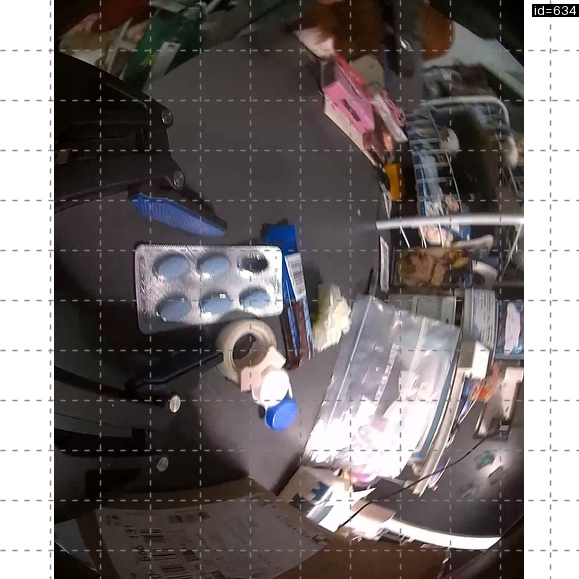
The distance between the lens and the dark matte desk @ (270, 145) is 0.16 m.
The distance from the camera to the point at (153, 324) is 0.10 m.
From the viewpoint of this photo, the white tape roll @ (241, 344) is 0.14 m away.
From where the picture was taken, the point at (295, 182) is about 0.18 m away.
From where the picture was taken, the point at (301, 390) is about 0.20 m away.
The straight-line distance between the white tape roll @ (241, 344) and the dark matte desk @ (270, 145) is 0.16 m.
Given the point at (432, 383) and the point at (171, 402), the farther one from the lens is the point at (432, 383).
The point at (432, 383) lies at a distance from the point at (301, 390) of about 0.19 m.
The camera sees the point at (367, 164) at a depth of 0.30 m.
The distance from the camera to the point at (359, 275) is 0.27 m.
